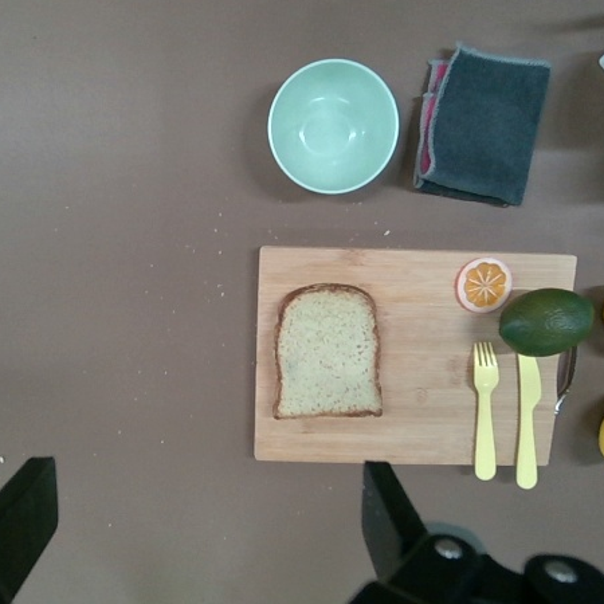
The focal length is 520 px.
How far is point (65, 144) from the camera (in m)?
0.532
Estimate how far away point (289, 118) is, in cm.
49.7
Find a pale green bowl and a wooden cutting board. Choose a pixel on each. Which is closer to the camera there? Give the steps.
Pale green bowl: pixel (333, 113), depth: about 50.6 cm
Wooden cutting board: pixel (426, 426), depth: about 56.6 cm
Compare the depths: 50.6 < 56.6
Closer to the camera: pale green bowl
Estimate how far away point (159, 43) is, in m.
0.514
